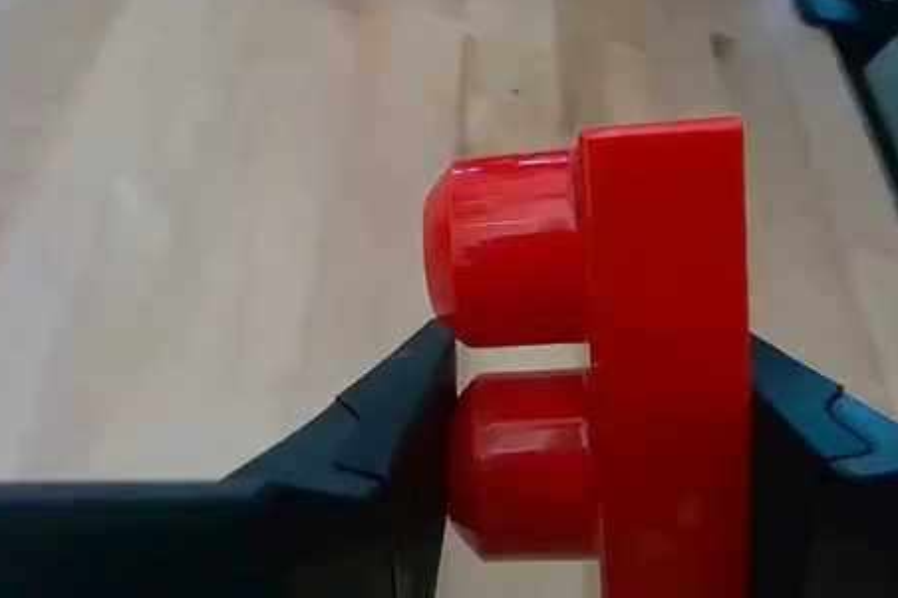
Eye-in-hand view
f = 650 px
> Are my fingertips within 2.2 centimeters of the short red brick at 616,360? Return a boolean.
False
